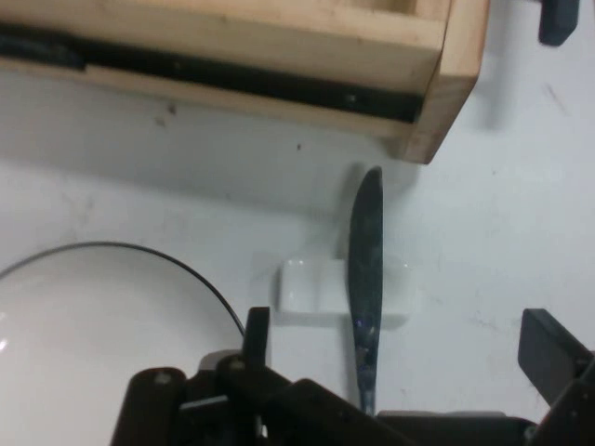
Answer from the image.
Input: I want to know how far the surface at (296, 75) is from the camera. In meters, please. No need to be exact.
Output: 0.27 meters.
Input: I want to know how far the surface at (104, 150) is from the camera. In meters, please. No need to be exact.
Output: 0.35 meters.
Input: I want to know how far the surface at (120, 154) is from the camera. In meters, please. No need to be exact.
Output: 0.35 meters.
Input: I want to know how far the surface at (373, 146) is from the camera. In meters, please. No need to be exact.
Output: 0.34 meters.
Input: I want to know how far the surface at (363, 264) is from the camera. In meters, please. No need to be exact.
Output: 0.30 meters.
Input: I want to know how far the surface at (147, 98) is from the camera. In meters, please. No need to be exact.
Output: 0.36 meters.
